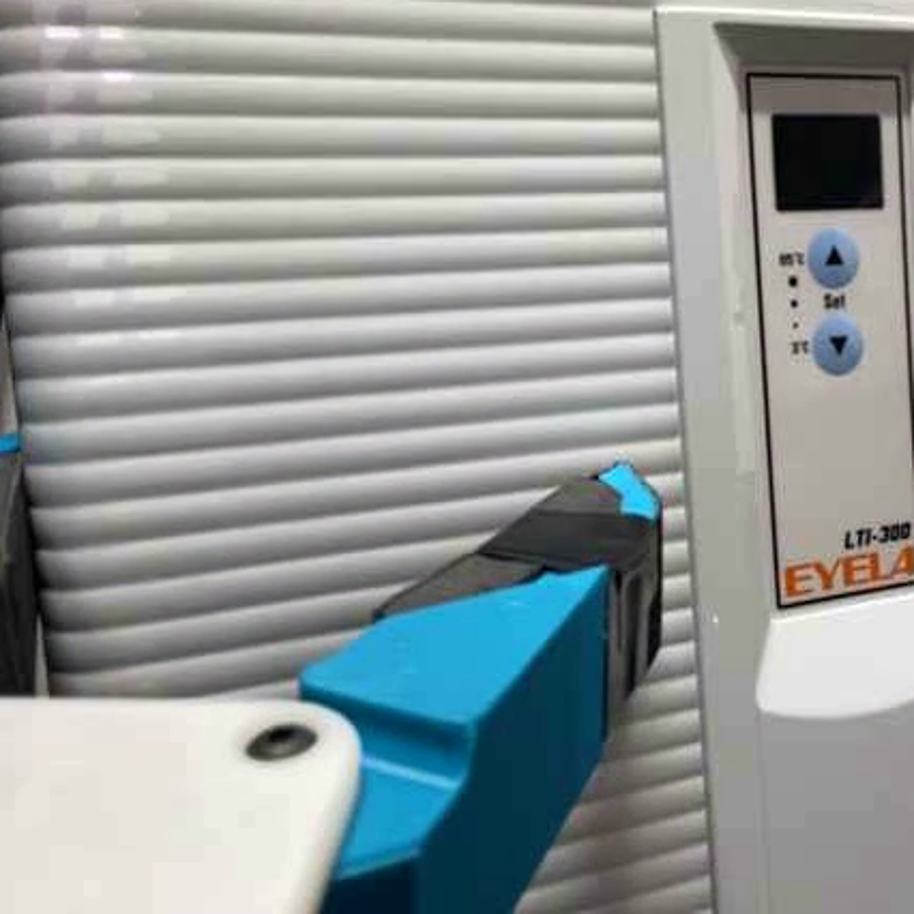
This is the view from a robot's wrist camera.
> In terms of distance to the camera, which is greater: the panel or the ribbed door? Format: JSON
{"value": "panel"}
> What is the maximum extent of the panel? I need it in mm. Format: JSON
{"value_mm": 120}
